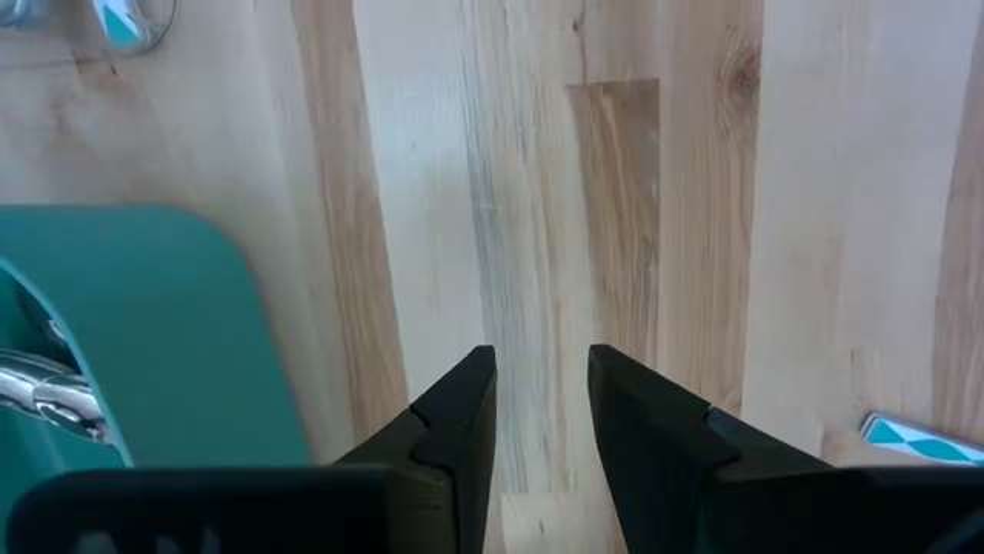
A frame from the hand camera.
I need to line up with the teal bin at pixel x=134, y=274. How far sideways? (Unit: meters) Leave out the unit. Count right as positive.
-0.131
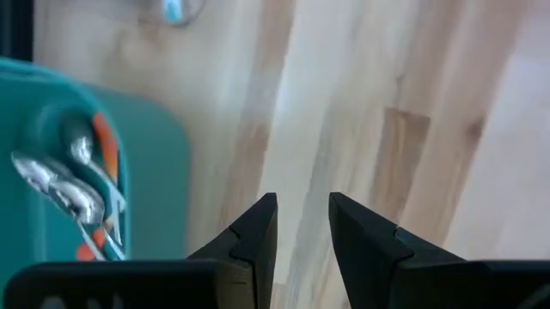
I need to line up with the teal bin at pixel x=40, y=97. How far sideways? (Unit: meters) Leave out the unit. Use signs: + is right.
-0.211
